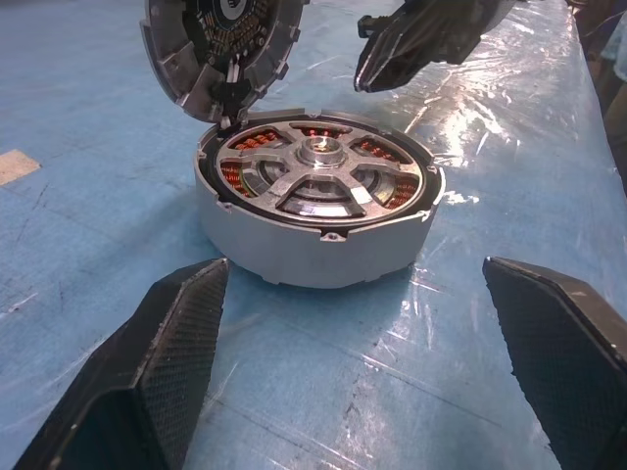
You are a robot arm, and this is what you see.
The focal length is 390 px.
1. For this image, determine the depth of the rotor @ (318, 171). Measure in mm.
139 mm
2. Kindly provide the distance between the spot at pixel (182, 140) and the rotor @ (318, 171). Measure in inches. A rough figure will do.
4 in
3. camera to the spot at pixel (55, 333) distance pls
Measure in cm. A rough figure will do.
12 cm
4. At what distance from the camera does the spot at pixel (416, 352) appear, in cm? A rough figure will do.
12 cm
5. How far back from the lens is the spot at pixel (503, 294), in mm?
90 mm
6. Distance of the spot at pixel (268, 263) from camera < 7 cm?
no
